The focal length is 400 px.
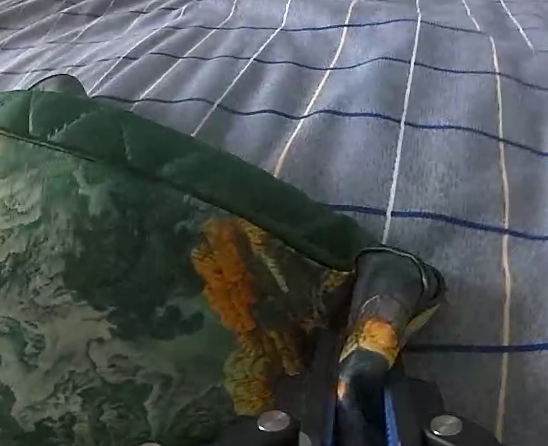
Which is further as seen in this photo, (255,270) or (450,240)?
(450,240)

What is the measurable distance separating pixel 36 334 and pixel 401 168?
0.136m

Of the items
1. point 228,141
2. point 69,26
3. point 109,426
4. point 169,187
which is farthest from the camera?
point 69,26

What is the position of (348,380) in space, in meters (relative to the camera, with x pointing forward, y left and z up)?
(0.084, -0.016, -0.035)

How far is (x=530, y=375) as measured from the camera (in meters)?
0.094

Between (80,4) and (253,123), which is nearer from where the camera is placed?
(253,123)

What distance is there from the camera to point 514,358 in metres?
0.098

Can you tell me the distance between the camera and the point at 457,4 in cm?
30.5

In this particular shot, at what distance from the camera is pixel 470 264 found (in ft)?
0.398

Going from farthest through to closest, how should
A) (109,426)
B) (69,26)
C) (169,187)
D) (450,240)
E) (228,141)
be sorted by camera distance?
(69,26) → (228,141) → (450,240) → (169,187) → (109,426)

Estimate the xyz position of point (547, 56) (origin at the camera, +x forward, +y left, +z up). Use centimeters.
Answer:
(22.3, -19.0, 12.4)

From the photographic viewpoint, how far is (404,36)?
233 millimetres

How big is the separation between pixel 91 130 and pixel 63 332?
0.171ft

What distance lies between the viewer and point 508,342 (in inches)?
4.01

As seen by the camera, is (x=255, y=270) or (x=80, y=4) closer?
(x=255, y=270)

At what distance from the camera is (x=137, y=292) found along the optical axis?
0.087 m

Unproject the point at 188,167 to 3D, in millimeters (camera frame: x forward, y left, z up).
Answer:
(103, 23, 14)

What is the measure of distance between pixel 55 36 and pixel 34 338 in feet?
0.940

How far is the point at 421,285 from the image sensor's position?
4.14 inches

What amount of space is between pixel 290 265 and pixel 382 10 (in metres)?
0.253

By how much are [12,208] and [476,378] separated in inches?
5.26

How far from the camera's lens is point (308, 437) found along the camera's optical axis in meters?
0.070

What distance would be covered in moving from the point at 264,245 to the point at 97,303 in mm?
43
